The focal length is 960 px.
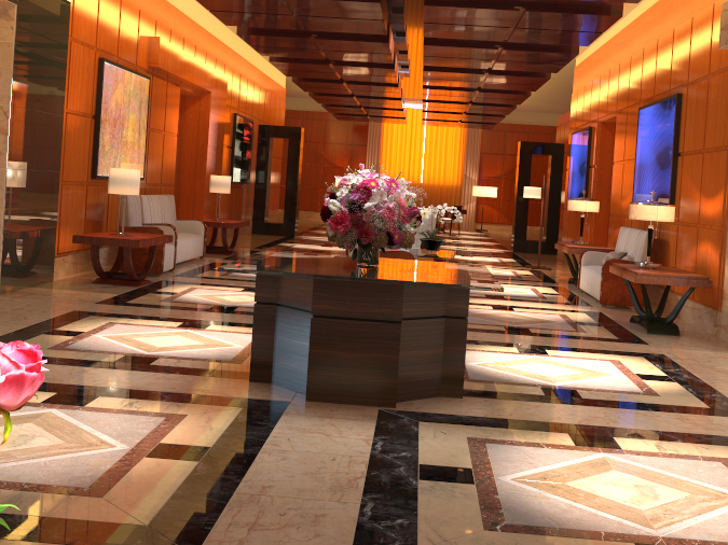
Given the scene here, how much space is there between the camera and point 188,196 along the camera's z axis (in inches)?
662

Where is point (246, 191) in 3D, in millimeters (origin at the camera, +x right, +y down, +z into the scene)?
(-2665, -1848, 21602)

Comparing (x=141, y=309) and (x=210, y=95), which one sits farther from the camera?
(x=210, y=95)

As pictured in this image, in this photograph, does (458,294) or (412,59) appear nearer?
(458,294)

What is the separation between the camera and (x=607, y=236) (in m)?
16.5

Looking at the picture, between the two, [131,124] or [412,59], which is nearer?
[131,124]

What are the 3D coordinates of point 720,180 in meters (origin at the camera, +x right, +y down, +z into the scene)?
(3.55, -0.92, 9.43)

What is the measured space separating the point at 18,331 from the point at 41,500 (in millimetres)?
3832

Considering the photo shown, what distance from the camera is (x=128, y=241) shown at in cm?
1003

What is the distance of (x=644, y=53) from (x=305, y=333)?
9125mm

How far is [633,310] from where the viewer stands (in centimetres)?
1130

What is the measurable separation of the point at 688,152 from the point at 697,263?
1.40 metres

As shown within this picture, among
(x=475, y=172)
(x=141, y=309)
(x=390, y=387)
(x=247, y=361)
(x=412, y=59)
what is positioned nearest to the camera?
(x=390, y=387)

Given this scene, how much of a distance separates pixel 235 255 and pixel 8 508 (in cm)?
1192

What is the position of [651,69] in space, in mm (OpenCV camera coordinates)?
(3842, -2707, 12555)

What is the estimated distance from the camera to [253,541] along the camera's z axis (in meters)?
3.40

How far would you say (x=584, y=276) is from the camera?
1262 cm

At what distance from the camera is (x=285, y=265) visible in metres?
5.77

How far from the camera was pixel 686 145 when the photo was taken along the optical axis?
1073 cm

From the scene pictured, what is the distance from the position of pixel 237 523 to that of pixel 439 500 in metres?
0.87

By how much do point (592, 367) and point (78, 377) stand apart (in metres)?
3.74

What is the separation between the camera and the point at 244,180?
2094 cm

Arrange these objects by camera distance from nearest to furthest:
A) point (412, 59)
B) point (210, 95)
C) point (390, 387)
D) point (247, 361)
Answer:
point (390, 387)
point (247, 361)
point (210, 95)
point (412, 59)
